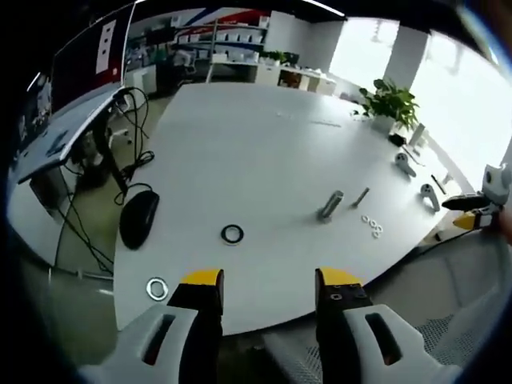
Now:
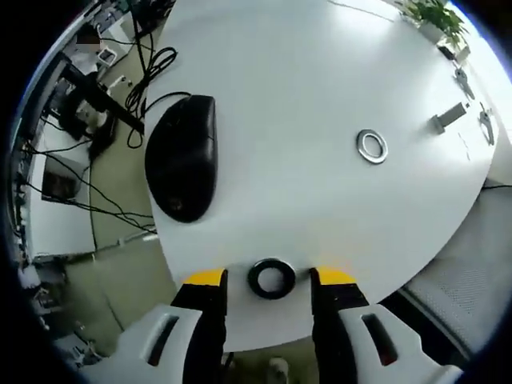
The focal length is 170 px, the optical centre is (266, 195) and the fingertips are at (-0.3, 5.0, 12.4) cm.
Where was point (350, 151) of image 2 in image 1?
[216, 235]
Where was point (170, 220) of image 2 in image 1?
[124, 247]
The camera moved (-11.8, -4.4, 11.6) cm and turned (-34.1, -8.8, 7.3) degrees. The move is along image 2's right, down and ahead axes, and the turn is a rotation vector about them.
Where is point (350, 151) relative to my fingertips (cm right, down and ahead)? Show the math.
In image 1: (216, 235)
Lens distortion: too large to triangulate
Depth ≈ 14.3 cm
Right of the camera ≈ 7.9 cm
Down from the camera ≈ -4.1 cm
Offset = (right, down, depth) - fingertips = (7.9, -4.1, 14.3) - (-0.3, 5.0, 12.4) = (8.2, -9.1, 1.9) cm
Is that point where the fingertips would close? no
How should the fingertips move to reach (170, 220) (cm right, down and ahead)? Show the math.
In image 1: (124, 247)
Lens distortion: too large to triangulate
Depth ≈ 13.9 cm
Right of the camera ≈ -9.0 cm
Down from the camera ≈ 2.3 cm
Offset = (right, down, depth) - fingertips = (-9.0, 2.3, 13.9) - (-0.3, 5.0, 12.4) = (-8.7, -2.7, 1.5) cm
Is that point where the fingertips would close? no
